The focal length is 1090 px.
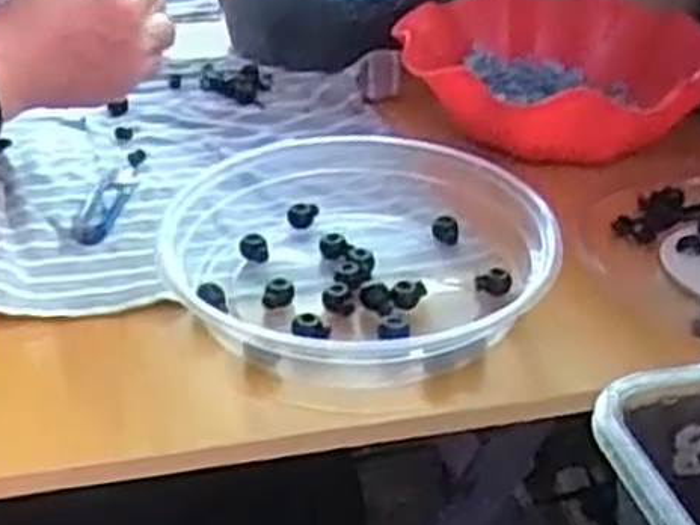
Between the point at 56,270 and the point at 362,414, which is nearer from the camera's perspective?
the point at 362,414

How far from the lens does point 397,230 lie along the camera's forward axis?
0.69m

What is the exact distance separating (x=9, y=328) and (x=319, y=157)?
23.4 centimetres

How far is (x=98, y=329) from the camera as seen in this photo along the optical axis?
1.870 feet

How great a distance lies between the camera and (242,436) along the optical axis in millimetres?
493

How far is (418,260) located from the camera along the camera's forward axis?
642 mm

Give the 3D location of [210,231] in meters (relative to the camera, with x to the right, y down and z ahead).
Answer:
(-0.083, -0.018, 0.648)

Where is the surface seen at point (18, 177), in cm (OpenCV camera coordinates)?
(-21.9, -5.6, 72.1)

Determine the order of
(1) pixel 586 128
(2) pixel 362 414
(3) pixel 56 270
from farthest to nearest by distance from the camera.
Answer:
(1) pixel 586 128
(3) pixel 56 270
(2) pixel 362 414

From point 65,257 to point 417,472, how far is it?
0.985 feet

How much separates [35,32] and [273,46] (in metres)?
0.38

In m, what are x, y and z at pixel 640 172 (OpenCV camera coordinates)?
(0.209, -0.064, 0.779)

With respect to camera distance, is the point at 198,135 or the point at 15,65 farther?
the point at 198,135

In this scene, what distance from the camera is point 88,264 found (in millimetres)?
621

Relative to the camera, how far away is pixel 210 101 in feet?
2.85

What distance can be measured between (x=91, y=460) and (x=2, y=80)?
26.4 centimetres

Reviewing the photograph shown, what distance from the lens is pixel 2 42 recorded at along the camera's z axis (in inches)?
24.57

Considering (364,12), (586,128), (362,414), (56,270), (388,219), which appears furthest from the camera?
(364,12)

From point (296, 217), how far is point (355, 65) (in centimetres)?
27.3

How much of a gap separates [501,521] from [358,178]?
28.1 centimetres

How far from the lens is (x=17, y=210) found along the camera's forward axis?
0.68 m

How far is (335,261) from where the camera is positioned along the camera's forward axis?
2.025 feet

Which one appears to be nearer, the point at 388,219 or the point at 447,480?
the point at 388,219
